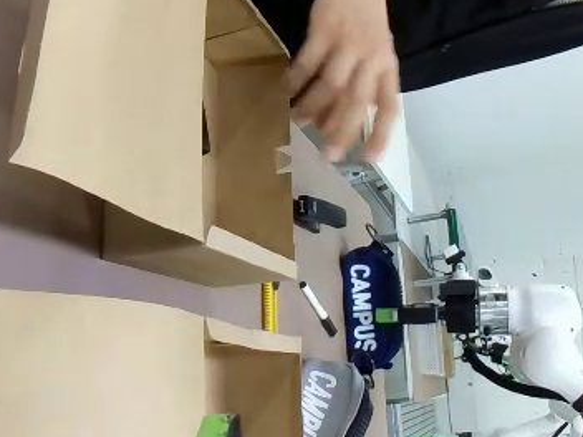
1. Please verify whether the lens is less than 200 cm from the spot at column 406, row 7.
Yes.
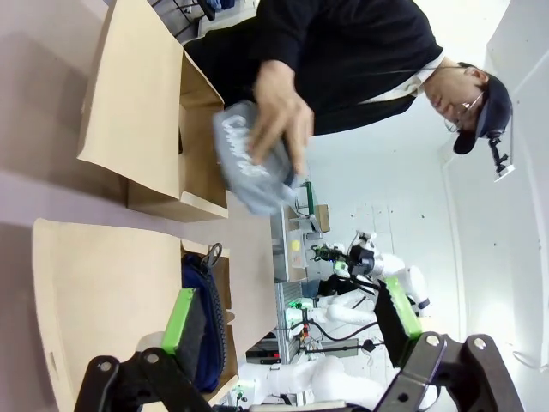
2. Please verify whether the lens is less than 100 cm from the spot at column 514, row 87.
No.
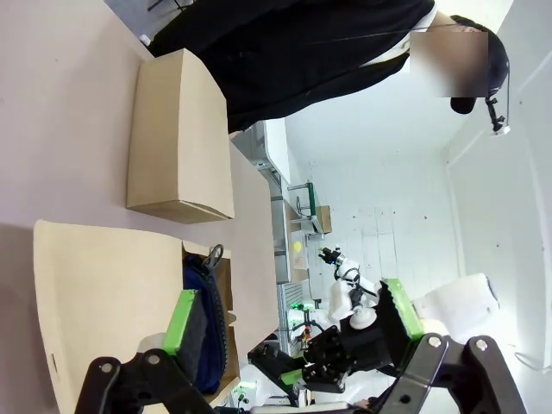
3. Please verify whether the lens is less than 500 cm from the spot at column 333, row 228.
Yes.
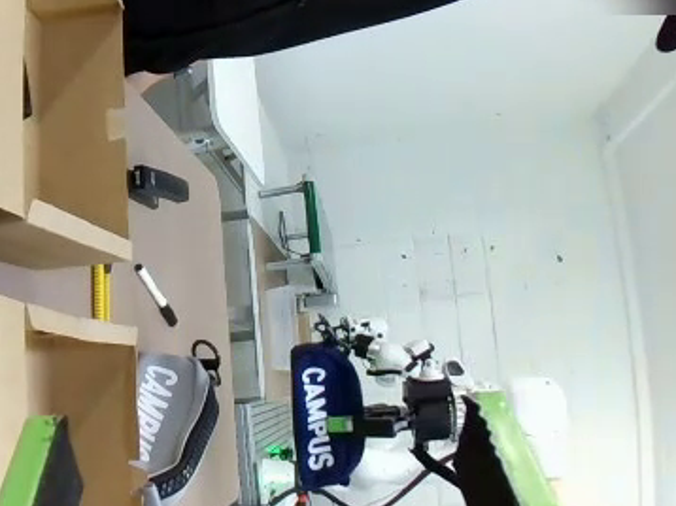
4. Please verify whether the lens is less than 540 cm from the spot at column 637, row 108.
Yes.
